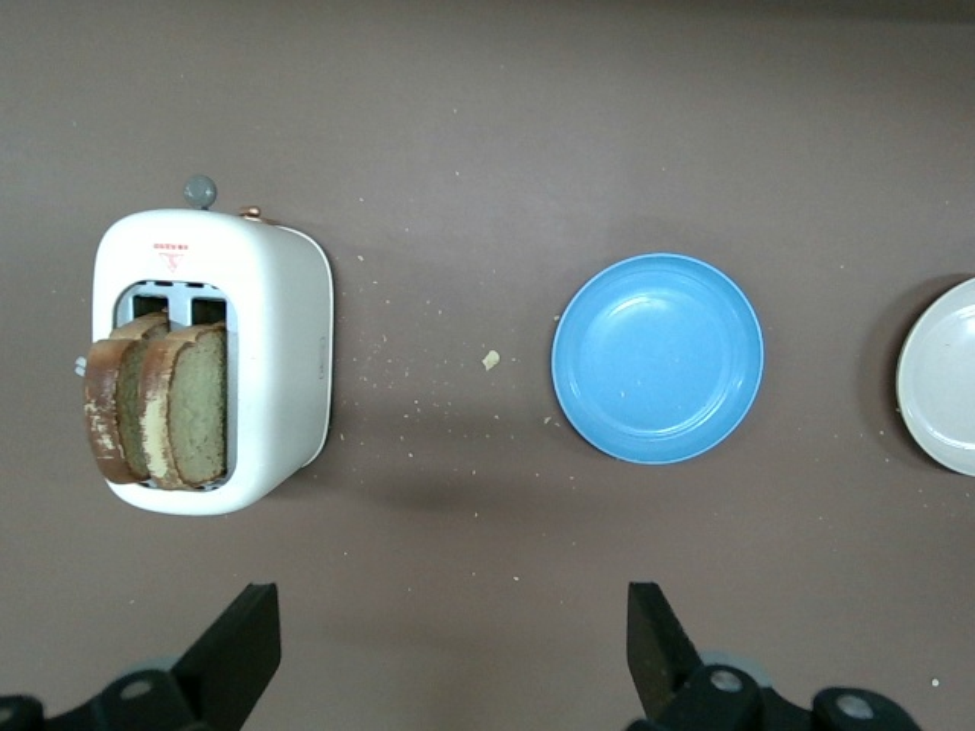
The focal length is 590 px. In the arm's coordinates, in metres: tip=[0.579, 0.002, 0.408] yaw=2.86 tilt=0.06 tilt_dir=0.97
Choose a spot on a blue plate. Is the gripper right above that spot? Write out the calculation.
Blue plate: pixel (658, 357)
Going straight down, the gripper lands at: (491, 372)
Offset right in the picture ≈ 0.162 m
Offset up in the picture ≈ 0.013 m
Picture right, in the arm's axes = (cos(yaw), sin(yaw)) = (cos(2.86), sin(2.86)) = (-0.961, 0.278)
Picture up, in the arm's axes = (-sin(yaw), cos(yaw)) = (-0.278, -0.961)
Move = offset right · picture right + offset up · picture up = 0.162 · (-0.961, 0.278) + 0.013 · (-0.278, -0.961) = (-0.159, 0.033) m
New position = tip + move = (0.579, 0.002) + (-0.159, 0.033) = (0.420, 0.035) m
Distance to move = √((-0.159)² + 0.033²) = 0.162 m
Lined up (within 0.02 m)? 0.162 ≥ 0.02, so no
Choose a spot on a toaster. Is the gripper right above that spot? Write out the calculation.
Toaster: pixel (249, 273)
Going straight down, the gripper lands at: (491, 372)
Offset right in the picture ≈ -0.162 m
Offset up in the picture ≈ 0.096 m
Picture right, in the arm's axes = (cos(yaw), sin(yaw)) = (cos(2.86), sin(2.86)) = (-0.961, 0.278)
Picture up, in the arm's axes = (-sin(yaw), cos(yaw)) = (-0.278, -0.961)
Move = offset right · picture right + offset up · picture up = -0.162 · (-0.961, 0.278) + 0.096 · (-0.278, -0.961) = (0.129, -0.137) m
New position = tip + move = (0.579, 0.002) + (0.129, -0.137) = (0.708, -0.135) m
Distance to move = √(0.129² + (-0.137)²) = 0.188 m
Lined up (within 0.02 m)? 0.188 ≥ 0.02, so no
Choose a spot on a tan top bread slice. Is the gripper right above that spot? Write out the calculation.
Tan top bread slice: pixel (113, 369)
Going straight down, the gripper lands at: (491, 372)
Offset right in the picture ≈ -0.224 m
Offset up in the picture ≈ 0.038 m
Picture right, in the arm's axes = (cos(yaw), sin(yaw)) = (cos(2.86), sin(2.86)) = (-0.961, 0.278)
Picture up, in the arm's axes = (-sin(yaw), cos(yaw)) = (-0.278, -0.961)
Move = offset right · picture right + offset up · picture up = -0.224 · (-0.961, 0.278) + 0.038 · (-0.278, -0.961) = (0.205, -0.099) m
New position = tip + move = (0.579, 0.002) + (0.205, -0.099) = (0.784, -0.097) m
Distance to move = √(0.205² + (-0.099)²) = 0.228 m
Lined up (within 0.02 m)? 0.228 ≥ 0.02, so no
